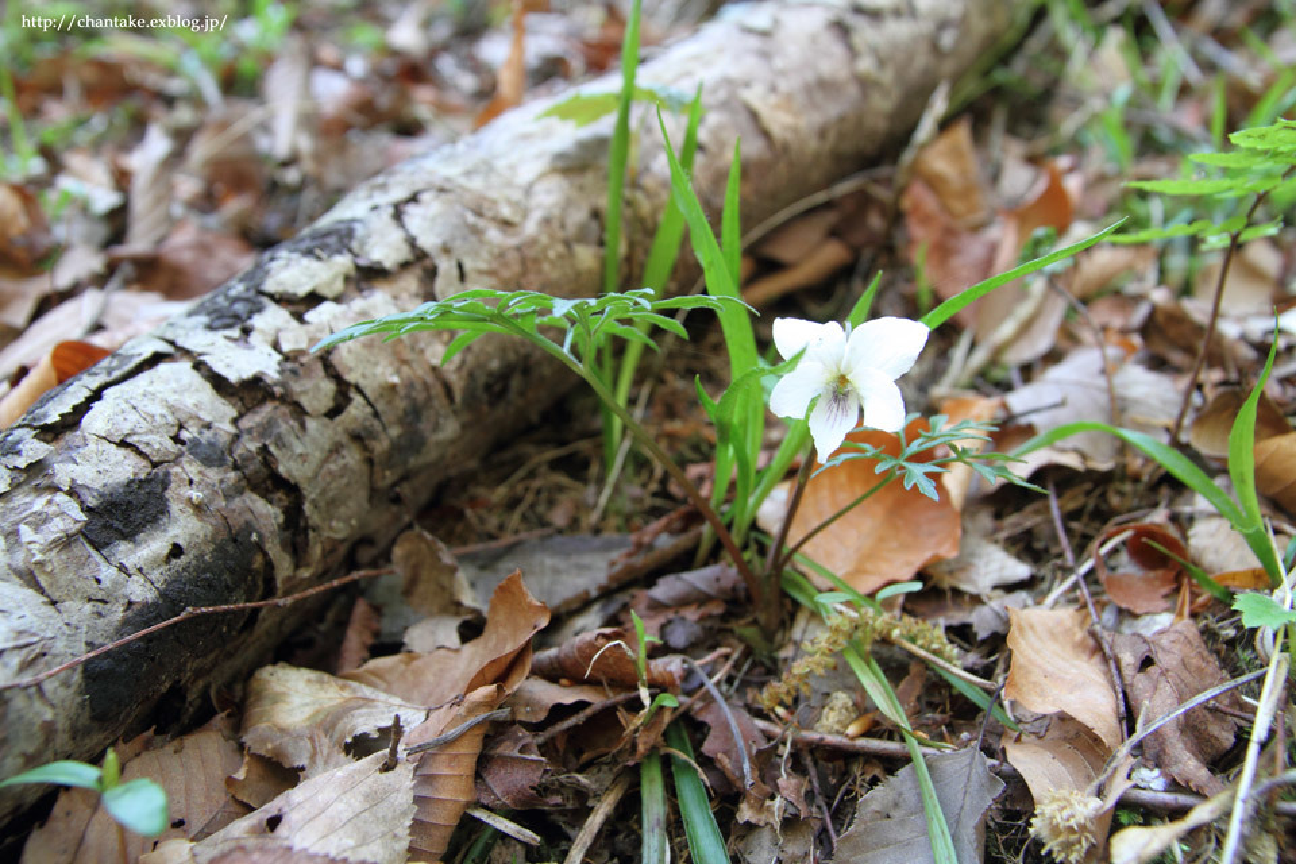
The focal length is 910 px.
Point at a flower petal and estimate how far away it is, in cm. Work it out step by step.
Location: (886, 346)
Edge pixels: (847, 354), (930, 331)
Size in the image = sqrt((930 - 847)^2 + (354 - 331)^2) = 86 px
Physical size ≈ 1.0 cm
Depth = focal length * physical size / size in the image = 910 * 1.0 / 86 = 10.6 cm
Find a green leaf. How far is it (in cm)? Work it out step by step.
Location: (1248, 466)
Edge pixels: (1272, 582), (1275, 323)
Size in the image = sqrt((1275 - 1272)^2 + (582 - 323)^2) = 259 px
Physical size ≈ 3.5 cm
Depth = focal length * physical size / size in the image = 910 * 3.5 / 259 = 12.3 cm
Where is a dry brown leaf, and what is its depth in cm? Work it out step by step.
Location: (467, 660)
Edge pixels: (348, 679), (548, 614)
Size in the image = sqrt((548 - 348)^2 + (679 - 614)^2) = 210 px
Physical size ≈ 3.0 cm
Depth = focal length * physical size / size in the image = 910 * 3.0 / 210 = 13.0 cm
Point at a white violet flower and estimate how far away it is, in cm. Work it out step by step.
Location: (845, 375)
Edge pixels: (770, 405), (926, 342)
Size in the image = sqrt((926 - 770)^2 + (405 - 342)^2) = 168 px
Physical size ≈ 2.0 cm
Depth = focal length * physical size / size in the image = 910 * 2.0 / 168 = 10.8 cm
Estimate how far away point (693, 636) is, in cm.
14.0
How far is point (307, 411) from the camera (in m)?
0.136
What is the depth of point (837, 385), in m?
0.111
